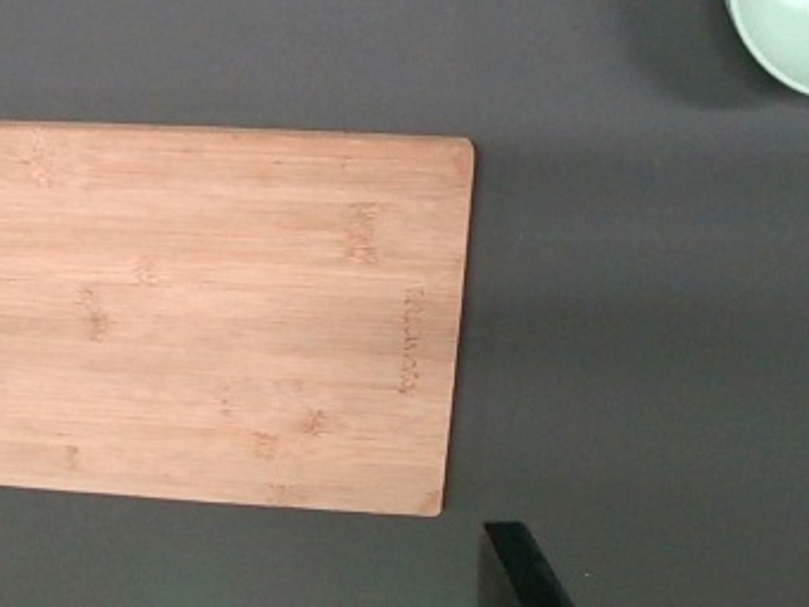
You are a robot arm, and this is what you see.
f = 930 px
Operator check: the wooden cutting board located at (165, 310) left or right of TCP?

I'd say left.

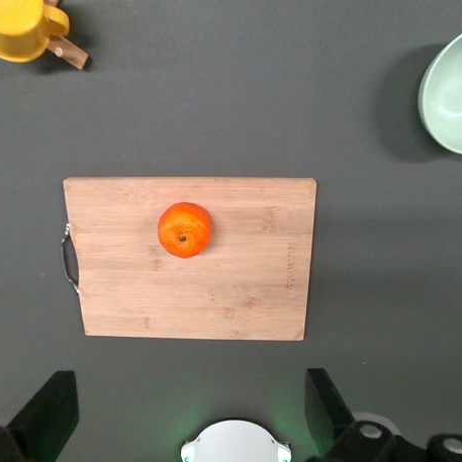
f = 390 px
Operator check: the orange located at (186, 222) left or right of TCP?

I'd say left.

